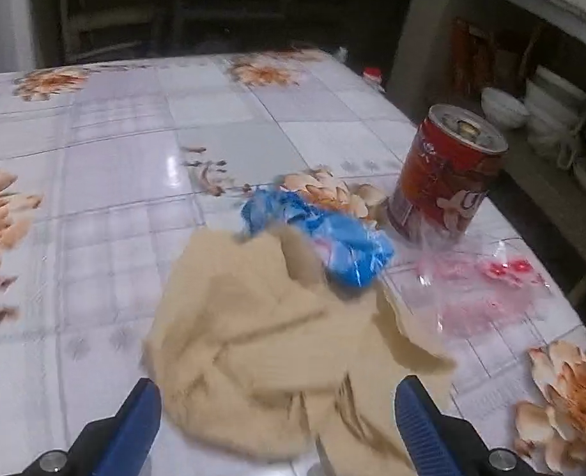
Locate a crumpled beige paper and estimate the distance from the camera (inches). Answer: (278, 338), 7.6 inches
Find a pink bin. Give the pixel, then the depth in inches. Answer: I can't spot any pink bin.
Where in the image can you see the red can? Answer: (447, 172)
